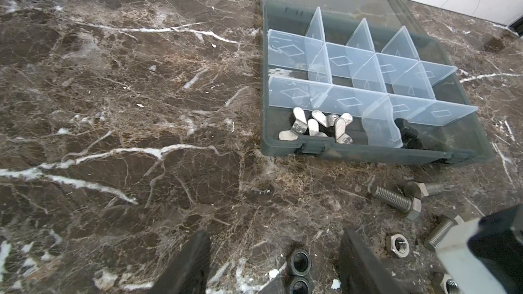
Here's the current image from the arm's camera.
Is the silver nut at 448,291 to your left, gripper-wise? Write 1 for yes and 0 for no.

0

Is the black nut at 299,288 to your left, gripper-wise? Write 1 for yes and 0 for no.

0

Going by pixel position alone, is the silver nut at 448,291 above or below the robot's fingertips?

Below.

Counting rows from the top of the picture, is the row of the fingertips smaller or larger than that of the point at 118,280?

Smaller.

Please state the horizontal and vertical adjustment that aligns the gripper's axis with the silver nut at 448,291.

Right: 18.7 cm; down: 17.1 cm.

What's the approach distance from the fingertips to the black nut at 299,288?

Around 5.2 cm.

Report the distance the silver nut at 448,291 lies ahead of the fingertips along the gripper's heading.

Around 6.8 cm.

